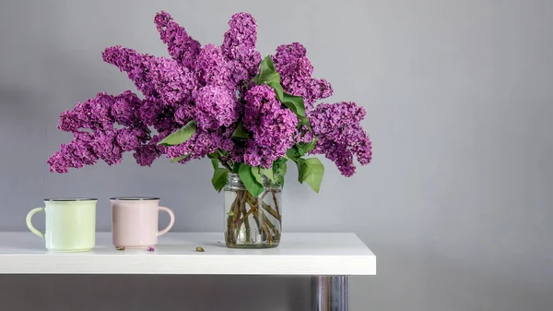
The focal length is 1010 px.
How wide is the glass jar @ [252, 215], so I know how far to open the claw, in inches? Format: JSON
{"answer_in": 3.8}
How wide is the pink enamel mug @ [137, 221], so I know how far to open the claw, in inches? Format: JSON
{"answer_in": 4.2}
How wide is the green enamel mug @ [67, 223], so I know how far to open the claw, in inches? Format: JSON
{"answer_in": 4.4}
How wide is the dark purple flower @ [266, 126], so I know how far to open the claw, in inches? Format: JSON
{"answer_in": 3.0}
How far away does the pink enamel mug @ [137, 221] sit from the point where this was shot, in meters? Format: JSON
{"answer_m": 1.686}
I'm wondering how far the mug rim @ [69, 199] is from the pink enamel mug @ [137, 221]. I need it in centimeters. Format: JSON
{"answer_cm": 11.8}
